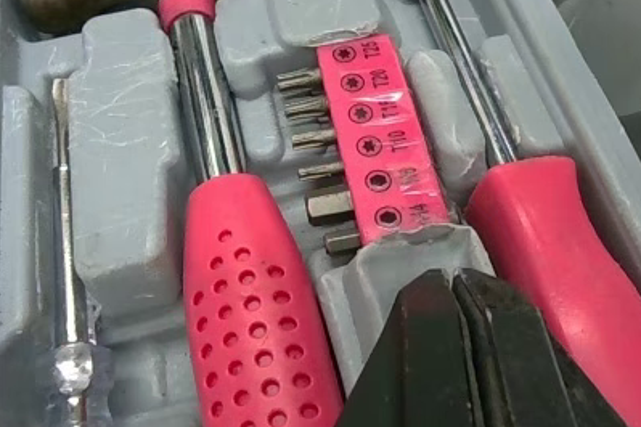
Estimate the pink bit holder near 371,130's real width, not how big it looks in the image. Give it in millimeters. Use a full sentence.
Answer: The pink bit holder near 371,130 has a width of 16 millimeters.
What's the as-the-crow-flies distance from the pink bit holder near 371,130 to the hammer near 227,321, in millimeters? Use a full sentence.
Answer: The vector from the pink bit holder near 371,130 to the hammer near 227,321 has a length of 42 millimeters.
please estimate depth for the pink-handled screwdriver near 590,321
Give it in millimeters. Use a full sentence.
Answer: In this image, the depth of the pink-handled screwdriver near 590,321 is roughly 92 millimeters.
